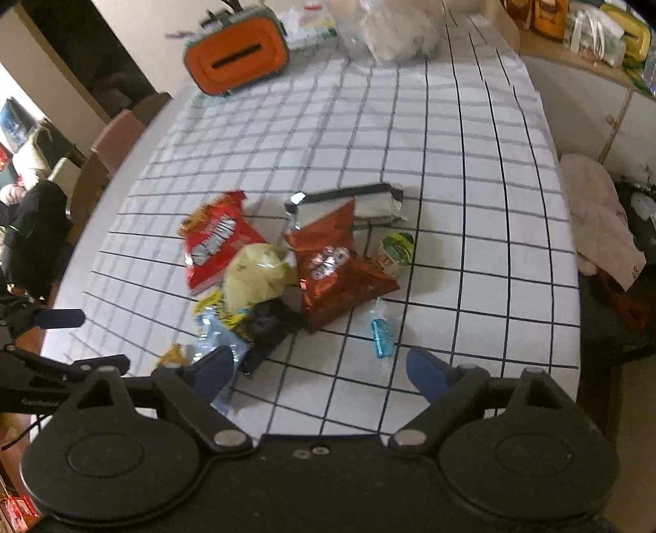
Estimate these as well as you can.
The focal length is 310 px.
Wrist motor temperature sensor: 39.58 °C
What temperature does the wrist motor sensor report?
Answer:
The wrist motor sensor reports a temperature of 39.58 °C.
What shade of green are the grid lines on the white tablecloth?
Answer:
The grid lines are dark, not green.
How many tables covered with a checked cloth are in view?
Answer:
One table
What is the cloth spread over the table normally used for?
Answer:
It is normally used to cover and protect the surface of a table.
What's the range from the camera to the spot at (395, 250), in metres? Just the number.
Answer:
0.270
